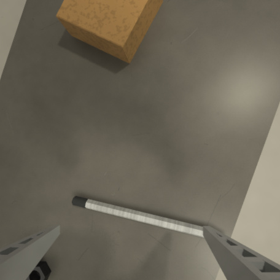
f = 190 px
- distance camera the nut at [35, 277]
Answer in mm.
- ~179 millimetres
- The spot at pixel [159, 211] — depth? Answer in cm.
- ~17.0 centimetres
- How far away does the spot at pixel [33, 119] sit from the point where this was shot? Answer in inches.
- ~7.9 inches
